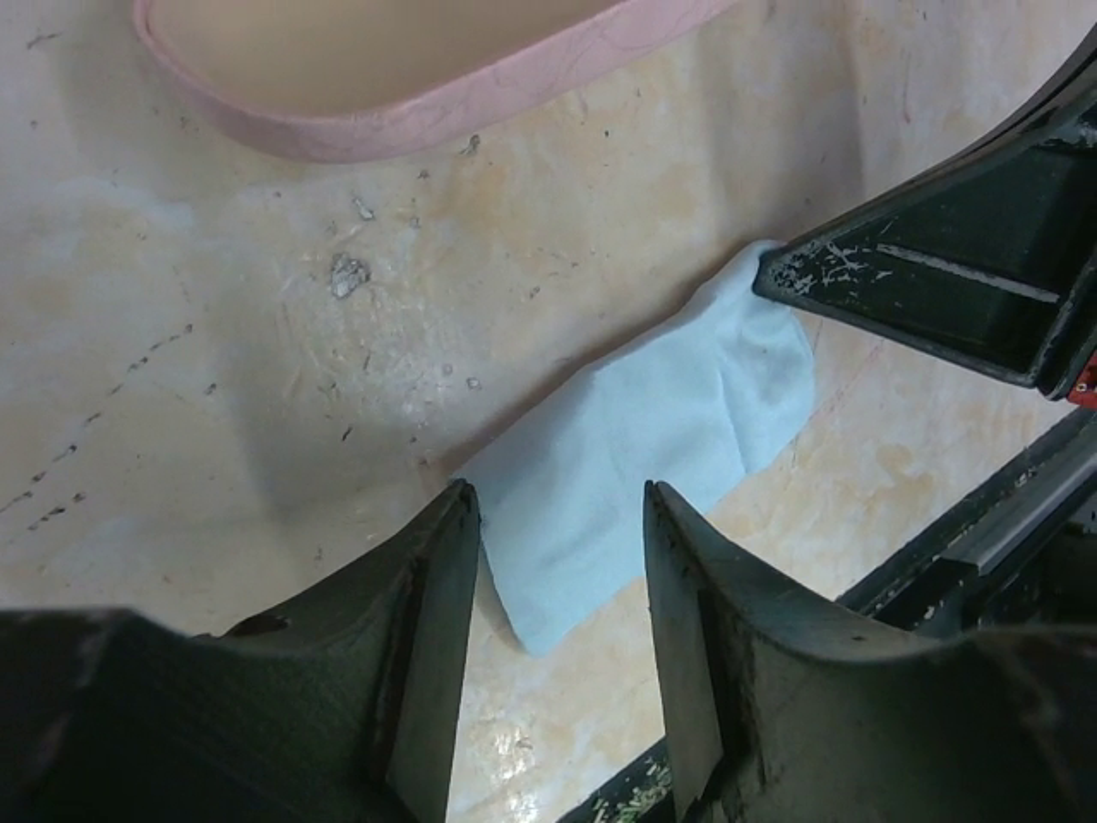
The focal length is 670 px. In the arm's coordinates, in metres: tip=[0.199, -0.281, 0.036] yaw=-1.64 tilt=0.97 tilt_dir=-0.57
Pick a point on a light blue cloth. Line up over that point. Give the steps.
Light blue cloth: at (691, 407)
Where the gripper would land: (511, 485)
Gap right in the image ≈ 0.062 m
Gap up in the image ≈ 0.017 m
Image right, in the arm's axes = (cos(yaw), sin(yaw)) = (cos(-1.64), sin(-1.64)) = (-0.069, -0.998)
Image up, in the arm's axes = (-sin(yaw), cos(yaw)) = (0.998, -0.069)
Move = gap right × image right + gap up × image up = 0.062 × (-0.069, -0.998) + 0.017 × (0.998, -0.069) = (0.013, -0.063) m
New position = tip + move = (0.199, -0.281) + (0.013, -0.063) = (0.212, -0.344) m
Distance to move = √(0.013² + (-0.063)²) = 0.064 m
Lined up to begin with (within 0.02 m)? 0.064 ≥ 0.02, so no
